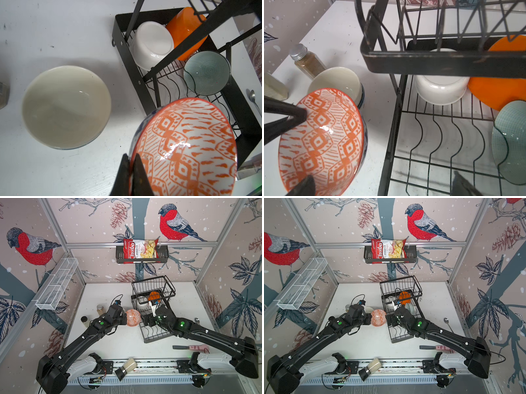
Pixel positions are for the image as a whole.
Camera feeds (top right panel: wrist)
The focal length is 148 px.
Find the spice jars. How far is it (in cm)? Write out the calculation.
Pixel: (309, 63)
Edges: (299, 68), (314, 53)
Size in pixels = sqrt((314 - 299)^2 + (68 - 53)^2) = 21 px
Actual size: about 5.3 cm
Depth = focal length * actual size / size in pixels = 148 * 5.3 / 21 = 37.4 cm
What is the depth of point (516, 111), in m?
0.233
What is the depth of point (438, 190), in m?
0.259
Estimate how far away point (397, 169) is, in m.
0.292
